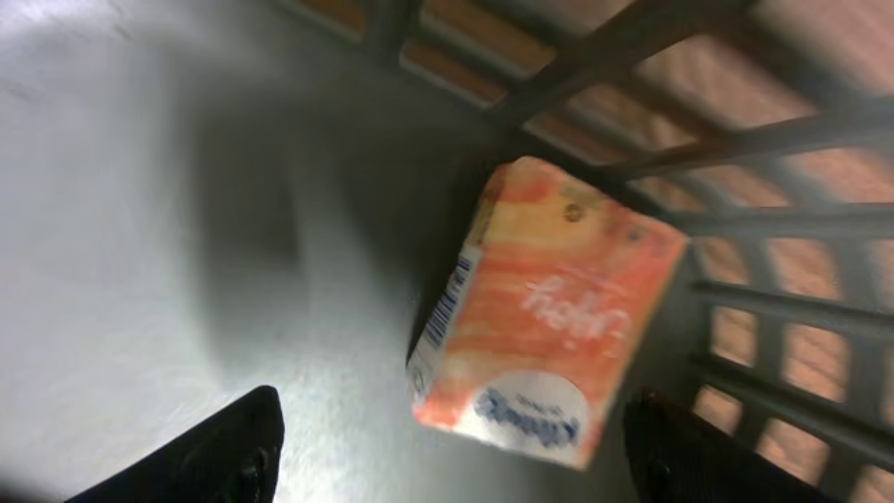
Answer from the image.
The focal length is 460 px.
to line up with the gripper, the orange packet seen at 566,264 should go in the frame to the left.
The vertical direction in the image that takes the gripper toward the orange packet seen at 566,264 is up.
